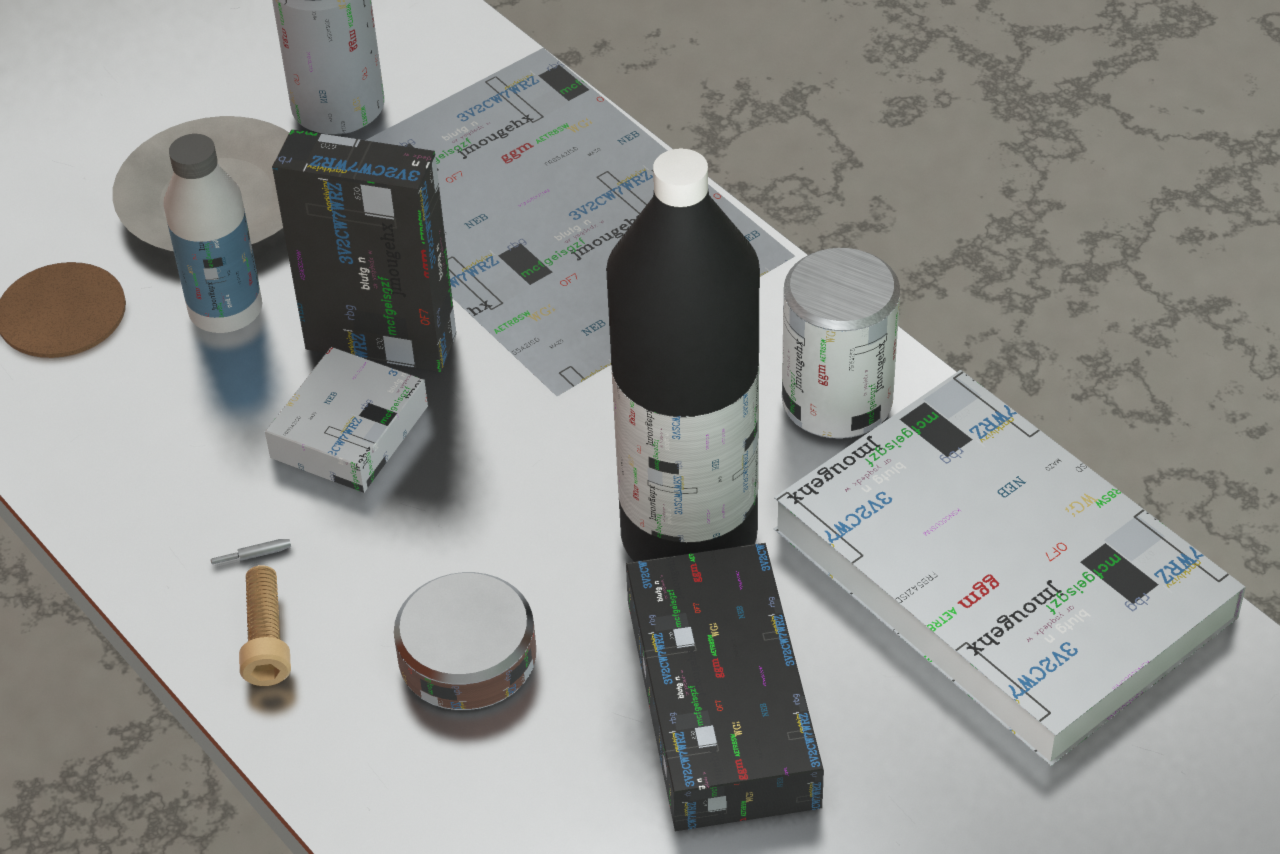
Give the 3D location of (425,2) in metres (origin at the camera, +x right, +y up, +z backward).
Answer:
(-0.168, 0.332, -2.007)

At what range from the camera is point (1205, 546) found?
2.82 metres

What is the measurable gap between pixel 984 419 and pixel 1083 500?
0.293ft

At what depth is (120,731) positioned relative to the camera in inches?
106.10

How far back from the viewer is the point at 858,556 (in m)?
1.58

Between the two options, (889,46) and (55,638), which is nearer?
(55,638)

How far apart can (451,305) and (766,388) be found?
22.0 centimetres

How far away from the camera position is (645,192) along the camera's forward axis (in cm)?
185.4

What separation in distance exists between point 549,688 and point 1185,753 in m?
0.38

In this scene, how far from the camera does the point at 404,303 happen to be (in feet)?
5.57

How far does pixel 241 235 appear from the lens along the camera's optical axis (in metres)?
1.72

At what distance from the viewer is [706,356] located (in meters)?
1.46

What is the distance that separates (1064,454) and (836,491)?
149mm

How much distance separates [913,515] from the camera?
160.3cm

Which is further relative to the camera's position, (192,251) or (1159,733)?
(192,251)

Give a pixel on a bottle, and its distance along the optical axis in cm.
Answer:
(210, 238), 170.6 cm

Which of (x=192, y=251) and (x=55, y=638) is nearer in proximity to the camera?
(x=192, y=251)

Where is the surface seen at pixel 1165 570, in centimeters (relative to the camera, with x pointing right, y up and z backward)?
(32.1, -8.8, -156.8)
